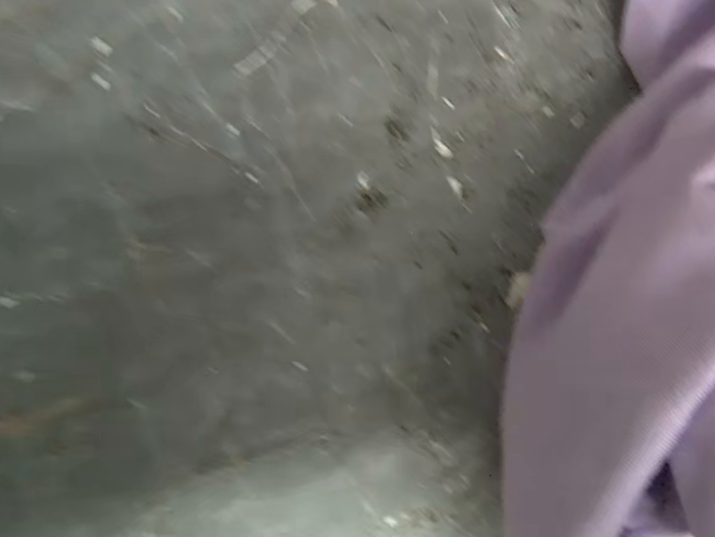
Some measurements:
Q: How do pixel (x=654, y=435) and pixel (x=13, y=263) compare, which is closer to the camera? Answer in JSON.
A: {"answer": "pixel (x=654, y=435)"}
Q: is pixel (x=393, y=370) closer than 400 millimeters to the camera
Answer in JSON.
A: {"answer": true}
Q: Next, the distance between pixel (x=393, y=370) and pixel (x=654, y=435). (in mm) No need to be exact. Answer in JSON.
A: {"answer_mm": 89}
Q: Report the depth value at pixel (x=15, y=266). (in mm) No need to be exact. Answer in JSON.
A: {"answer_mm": 203}
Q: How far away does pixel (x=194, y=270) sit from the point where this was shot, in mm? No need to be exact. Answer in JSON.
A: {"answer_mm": 209}
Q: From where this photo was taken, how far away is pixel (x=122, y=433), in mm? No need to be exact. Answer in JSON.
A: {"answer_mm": 202}
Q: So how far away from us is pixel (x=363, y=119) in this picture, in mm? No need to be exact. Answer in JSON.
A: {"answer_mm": 222}
